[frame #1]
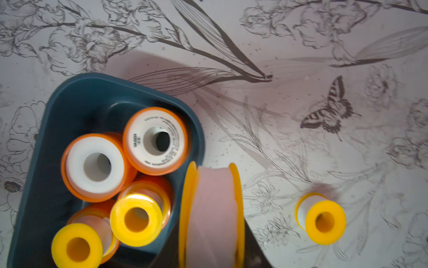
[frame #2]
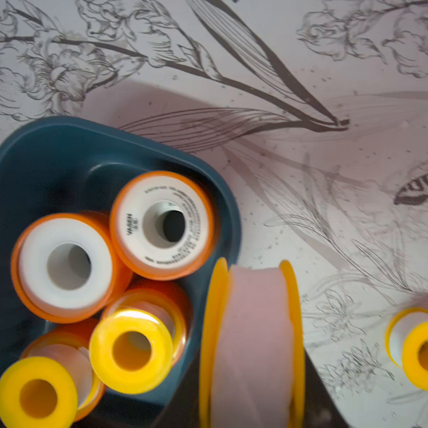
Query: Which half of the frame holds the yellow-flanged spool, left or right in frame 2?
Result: right
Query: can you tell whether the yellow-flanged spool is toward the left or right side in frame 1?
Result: right
